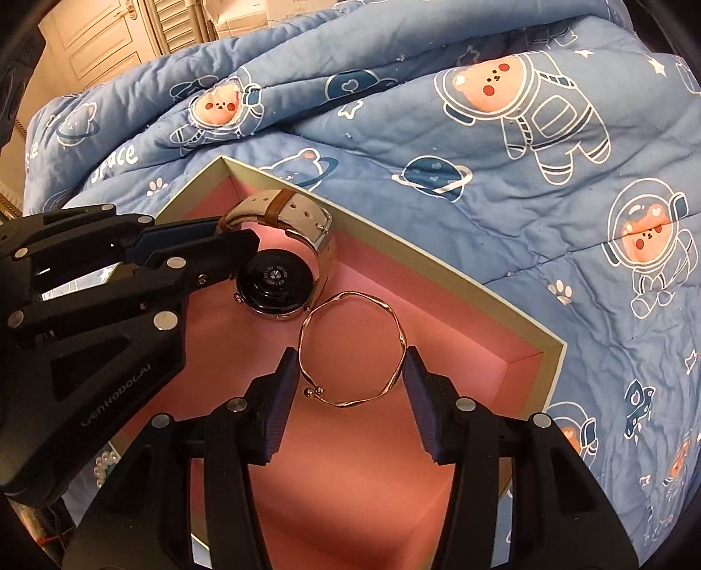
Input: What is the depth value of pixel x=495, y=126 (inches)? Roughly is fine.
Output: approximately 5 inches
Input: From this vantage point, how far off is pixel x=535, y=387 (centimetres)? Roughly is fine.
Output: approximately 9 centimetres
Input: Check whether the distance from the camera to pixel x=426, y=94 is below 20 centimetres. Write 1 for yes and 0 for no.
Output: 1
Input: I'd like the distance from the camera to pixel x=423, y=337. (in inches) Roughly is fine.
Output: approximately 5 inches
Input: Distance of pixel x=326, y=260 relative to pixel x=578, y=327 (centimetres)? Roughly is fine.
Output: approximately 17 centimetres
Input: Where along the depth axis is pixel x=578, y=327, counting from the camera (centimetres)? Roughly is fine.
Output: approximately 13 centimetres
